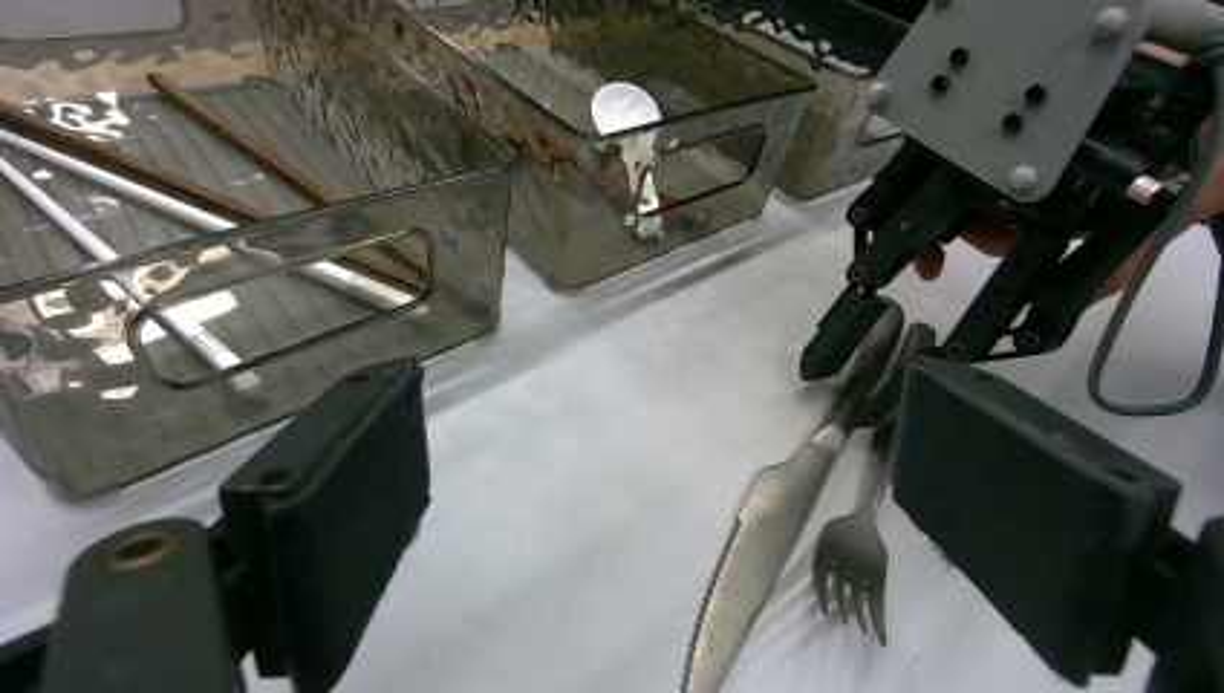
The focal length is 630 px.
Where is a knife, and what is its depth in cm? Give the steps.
Position in the image: (783, 489)
Edge pixels: (753, 479), (810, 508)
Span in the image = √((810 − 753)² + (508 − 479)²) = 64 px
Physical span ≈ 2.1 cm
Distance = focal length × physical span / span in the image = 630 × 2.1 / 64 = 20.7 cm
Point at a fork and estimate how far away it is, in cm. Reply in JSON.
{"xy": [853, 552], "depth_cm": 20.9}
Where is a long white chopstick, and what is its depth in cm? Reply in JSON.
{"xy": [344, 281], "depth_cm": 25.0}
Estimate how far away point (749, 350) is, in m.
0.276
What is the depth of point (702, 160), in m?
0.324
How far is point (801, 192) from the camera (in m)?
0.369
